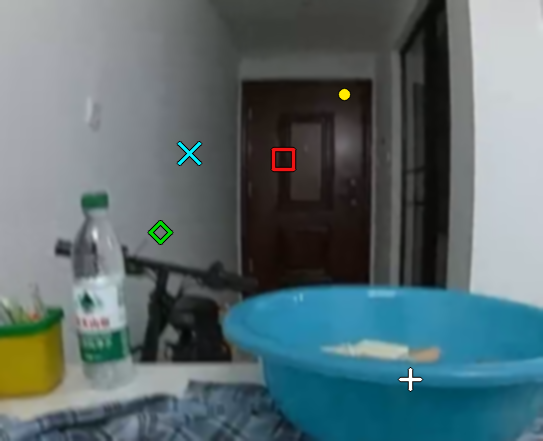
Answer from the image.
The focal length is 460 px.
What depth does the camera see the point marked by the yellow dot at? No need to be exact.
427 cm

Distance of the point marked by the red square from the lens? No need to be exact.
435 cm

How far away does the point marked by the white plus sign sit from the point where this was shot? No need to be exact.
25 cm

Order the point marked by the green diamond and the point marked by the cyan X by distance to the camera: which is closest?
the point marked by the green diamond

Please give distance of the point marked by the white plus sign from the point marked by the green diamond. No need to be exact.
197 cm

